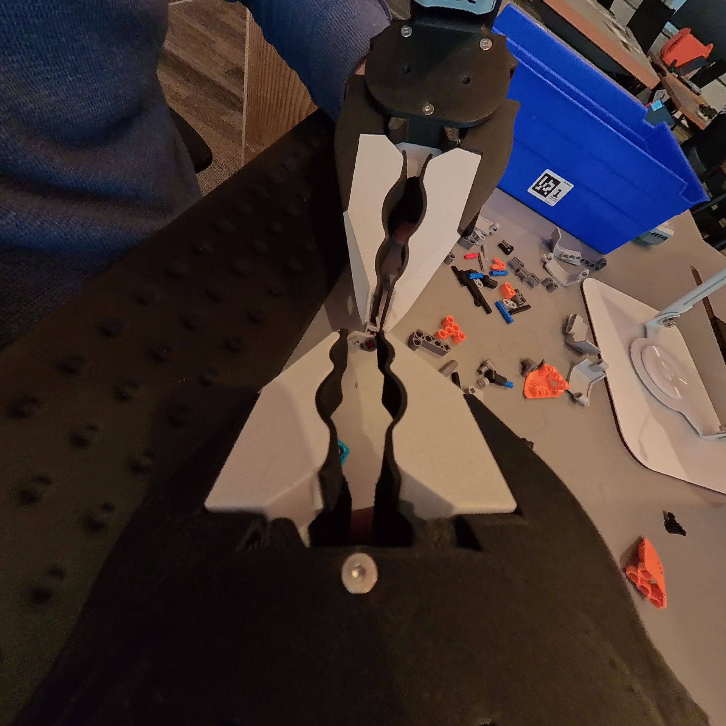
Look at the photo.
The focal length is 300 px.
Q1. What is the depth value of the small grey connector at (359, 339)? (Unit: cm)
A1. About 16.2 centimetres

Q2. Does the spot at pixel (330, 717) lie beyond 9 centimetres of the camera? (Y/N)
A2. N

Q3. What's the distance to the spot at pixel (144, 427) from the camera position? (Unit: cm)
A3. About 12.9 centimetres

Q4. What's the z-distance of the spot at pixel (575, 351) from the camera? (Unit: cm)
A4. About 30.0 centimetres

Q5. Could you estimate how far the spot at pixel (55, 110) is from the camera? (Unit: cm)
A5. About 13.4 centimetres

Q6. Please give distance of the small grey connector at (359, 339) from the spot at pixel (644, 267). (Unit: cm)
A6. About 52.8 centimetres

